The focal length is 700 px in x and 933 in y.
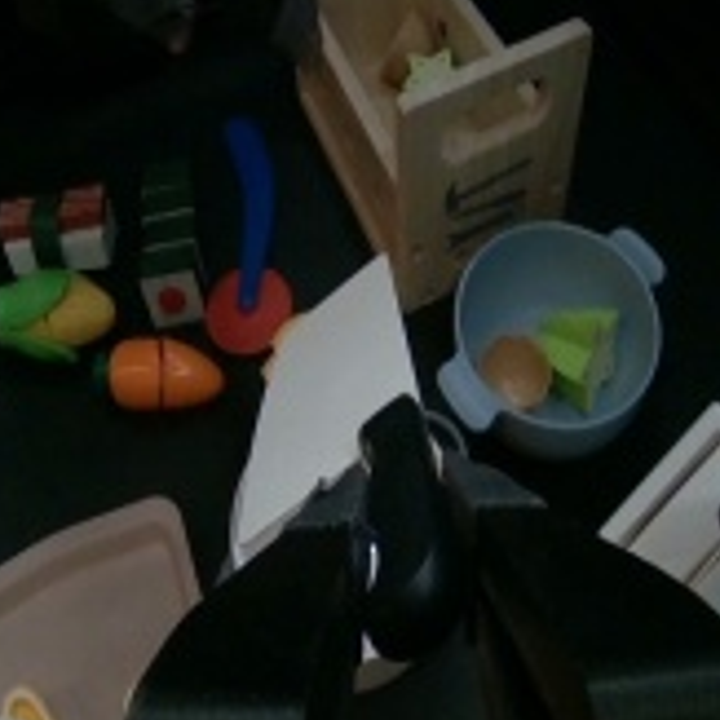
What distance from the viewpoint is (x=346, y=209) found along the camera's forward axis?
0.498 m

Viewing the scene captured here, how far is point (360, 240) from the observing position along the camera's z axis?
0.481 meters

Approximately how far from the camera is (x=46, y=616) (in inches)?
14.70

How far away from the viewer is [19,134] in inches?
22.91

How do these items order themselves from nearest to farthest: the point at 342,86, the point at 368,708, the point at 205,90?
the point at 368,708
the point at 342,86
the point at 205,90

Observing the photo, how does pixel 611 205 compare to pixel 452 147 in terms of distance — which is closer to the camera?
pixel 452 147

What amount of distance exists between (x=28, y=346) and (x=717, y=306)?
1.428 ft

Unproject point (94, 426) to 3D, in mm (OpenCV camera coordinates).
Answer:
(-164, 31, 431)

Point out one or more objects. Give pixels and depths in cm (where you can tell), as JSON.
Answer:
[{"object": "blue bowl", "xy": [554, 324], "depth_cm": 38.3}, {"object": "blade", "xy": [320, 386]}]

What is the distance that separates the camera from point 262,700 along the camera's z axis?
72mm

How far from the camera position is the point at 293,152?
0.539 m

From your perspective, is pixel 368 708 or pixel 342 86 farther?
pixel 342 86

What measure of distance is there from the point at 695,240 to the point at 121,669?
0.415 metres

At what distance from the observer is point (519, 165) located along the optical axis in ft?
1.336

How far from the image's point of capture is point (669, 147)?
20.43 inches

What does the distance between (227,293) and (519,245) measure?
0.609ft

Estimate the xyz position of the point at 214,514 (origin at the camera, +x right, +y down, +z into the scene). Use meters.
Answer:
(-0.083, 0.066, 0.394)

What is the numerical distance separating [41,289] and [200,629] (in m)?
0.388
